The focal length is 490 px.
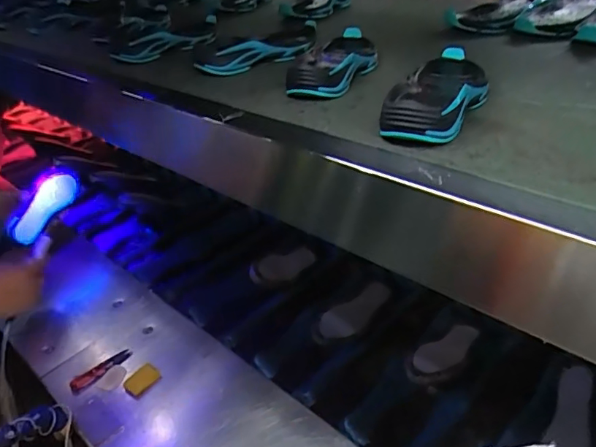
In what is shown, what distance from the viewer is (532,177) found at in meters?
0.389

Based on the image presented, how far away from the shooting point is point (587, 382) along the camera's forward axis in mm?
698

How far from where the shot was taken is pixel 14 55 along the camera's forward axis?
36.12 inches

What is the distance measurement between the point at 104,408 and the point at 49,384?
4.83 inches

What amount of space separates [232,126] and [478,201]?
28.6cm

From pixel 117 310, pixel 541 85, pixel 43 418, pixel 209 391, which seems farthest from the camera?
pixel 117 310

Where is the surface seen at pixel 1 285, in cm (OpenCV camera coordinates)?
(-55.9, 11.8, 91.9)

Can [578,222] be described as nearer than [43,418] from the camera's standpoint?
Yes

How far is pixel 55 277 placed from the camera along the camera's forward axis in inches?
39.89

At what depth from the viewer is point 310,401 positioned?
78.1cm

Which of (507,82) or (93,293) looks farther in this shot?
(93,293)

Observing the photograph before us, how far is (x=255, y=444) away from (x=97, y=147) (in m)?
1.316

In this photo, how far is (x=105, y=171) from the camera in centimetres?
136.5

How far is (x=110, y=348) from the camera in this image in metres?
0.851

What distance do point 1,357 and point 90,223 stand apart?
39.9 centimetres

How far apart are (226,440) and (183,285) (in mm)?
521

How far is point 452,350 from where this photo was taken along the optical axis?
0.756 meters

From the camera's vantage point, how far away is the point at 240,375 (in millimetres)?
785

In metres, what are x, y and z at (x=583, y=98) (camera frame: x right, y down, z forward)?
(0.299, -0.131, 0.509)

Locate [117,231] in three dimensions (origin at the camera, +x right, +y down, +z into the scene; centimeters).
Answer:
(-45.3, 1.9, 122.9)

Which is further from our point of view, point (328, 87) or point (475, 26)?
point (475, 26)

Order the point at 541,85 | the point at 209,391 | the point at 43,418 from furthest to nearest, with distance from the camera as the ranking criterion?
the point at 209,391
the point at 43,418
the point at 541,85

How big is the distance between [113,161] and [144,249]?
0.473 metres
